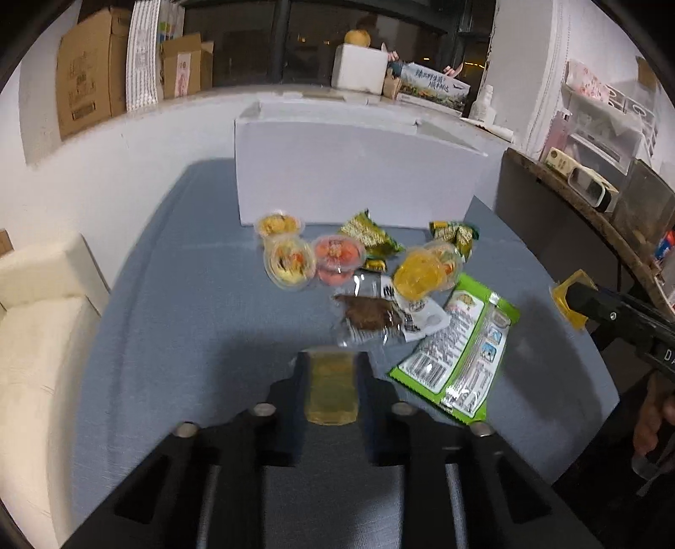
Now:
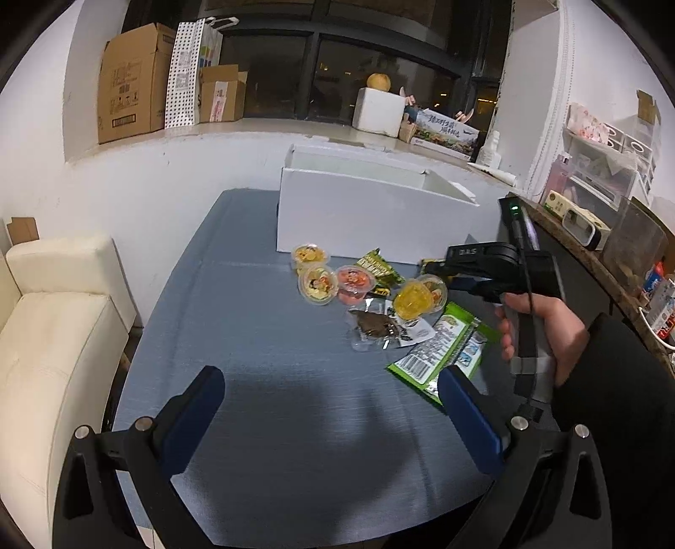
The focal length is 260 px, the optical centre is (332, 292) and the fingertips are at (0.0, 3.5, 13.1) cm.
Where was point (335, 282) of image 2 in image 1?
[312, 259]
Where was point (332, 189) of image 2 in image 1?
[304, 139]
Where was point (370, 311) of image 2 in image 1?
[361, 294]
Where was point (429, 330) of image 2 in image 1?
[441, 315]
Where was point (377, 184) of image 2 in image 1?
[357, 130]
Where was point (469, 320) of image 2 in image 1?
[487, 296]
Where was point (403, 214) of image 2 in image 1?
[393, 169]
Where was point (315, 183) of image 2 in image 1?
[280, 132]
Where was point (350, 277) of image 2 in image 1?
[332, 250]
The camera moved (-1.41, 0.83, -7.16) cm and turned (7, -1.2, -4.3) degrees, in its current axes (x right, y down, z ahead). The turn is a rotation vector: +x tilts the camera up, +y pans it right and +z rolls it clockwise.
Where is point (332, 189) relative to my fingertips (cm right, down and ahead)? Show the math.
In image 1: (304, 139)
Lens distortion: too large to triangulate
Depth by eye ≈ 29.8 cm
Right of the camera ≈ 0.0 cm
Down from the camera ≈ -12.4 cm
Offset = (right, down, depth) − fingertips = (0.0, -12.4, 29.8) − (0.0, 3.5, 13.1) = (0.0, -15.9, 16.7) cm
If I closed now, would that point be between the fingertips? no
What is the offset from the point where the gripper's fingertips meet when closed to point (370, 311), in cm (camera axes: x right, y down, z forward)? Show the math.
In image 1: (361, 294)
Lens distortion: small
Corrected for the turn = (361, 294) rotated by (-7, 1.2, 4.3) degrees = (365, 328)
Parallax in y = 328 − 311 = 17 px
Pixels from centre = 328 − 292 = 36 px
Depth = (focal length × move down − pixels from centre × move ahead) ÷ parallax = (260 × 0.83 − 36 × (-7.16)) ÷ 17 = (215.8 − (-257.76)) ÷ 17 = 473.56 ÷ 17 = 27.9 cm
Right of the camera = (x − centre x) × depth ÷ focal length = (370 − 332) × 27.9 ÷ 260 = 4.1 cm
Down from the camera = (y − centre y) × depth ÷ focal length = (311 − 292) × 27.9 ÷ 260 = 2.0 cm
Offset = (right, down, depth) − fingertips = (4.1, 2.0, 27.9) − (0.0, 3.5, 13.1) = (4.1, -1.5, 14.8) cm
If I closed now, would that point be between the fingertips? no
